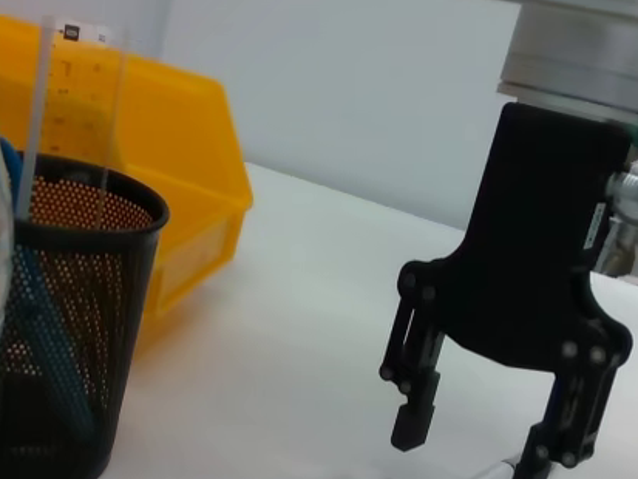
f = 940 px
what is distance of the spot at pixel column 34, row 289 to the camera 297 millimetres
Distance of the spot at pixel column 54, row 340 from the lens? 308 millimetres
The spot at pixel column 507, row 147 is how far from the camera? 316 millimetres
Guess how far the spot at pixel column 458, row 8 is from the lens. 797 millimetres
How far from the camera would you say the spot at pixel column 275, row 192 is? 781 millimetres
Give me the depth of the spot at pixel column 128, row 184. 359 millimetres
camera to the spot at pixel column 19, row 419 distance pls 313 millimetres
